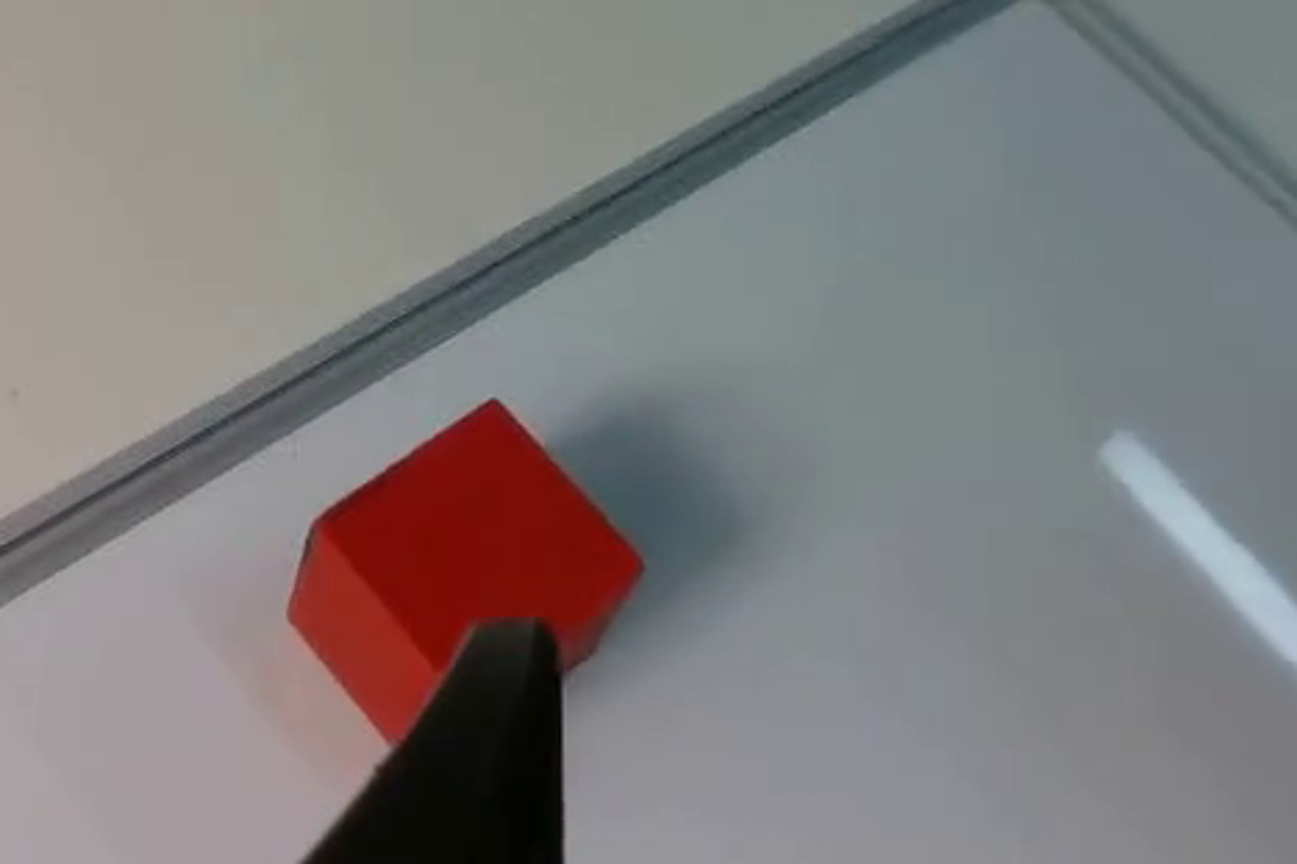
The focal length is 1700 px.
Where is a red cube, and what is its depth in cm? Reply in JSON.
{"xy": [470, 534], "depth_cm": 34.9}
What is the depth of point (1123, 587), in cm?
44.4
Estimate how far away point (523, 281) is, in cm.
45.4
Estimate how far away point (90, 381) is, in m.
0.407
